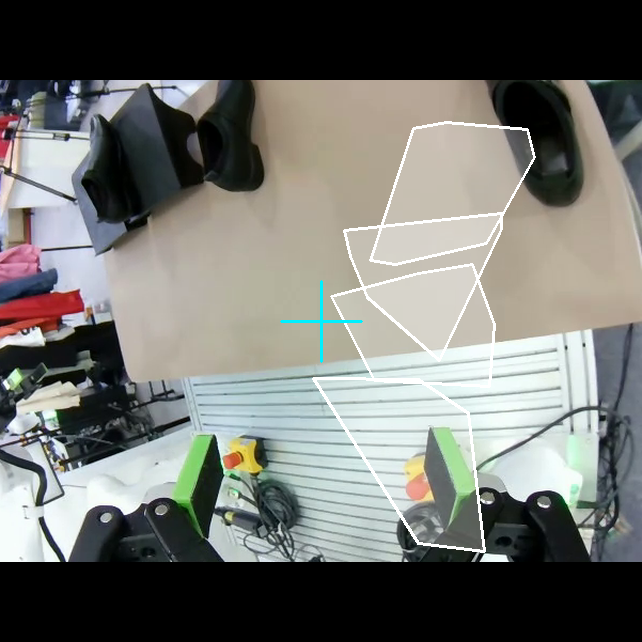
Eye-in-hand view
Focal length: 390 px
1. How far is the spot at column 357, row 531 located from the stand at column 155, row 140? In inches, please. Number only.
37.1
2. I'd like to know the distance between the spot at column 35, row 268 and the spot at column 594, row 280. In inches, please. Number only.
94.8
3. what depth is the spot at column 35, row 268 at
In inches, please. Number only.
69.7
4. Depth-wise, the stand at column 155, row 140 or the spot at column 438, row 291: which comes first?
spot at column 438, row 291
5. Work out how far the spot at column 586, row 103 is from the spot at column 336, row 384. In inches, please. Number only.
25.7
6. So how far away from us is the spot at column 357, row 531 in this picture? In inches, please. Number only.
31.6
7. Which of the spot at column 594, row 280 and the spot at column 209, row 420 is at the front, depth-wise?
spot at column 594, row 280
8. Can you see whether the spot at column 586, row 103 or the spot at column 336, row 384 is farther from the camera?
spot at column 336, row 384
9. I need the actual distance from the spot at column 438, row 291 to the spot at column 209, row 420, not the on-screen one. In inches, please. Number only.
32.0
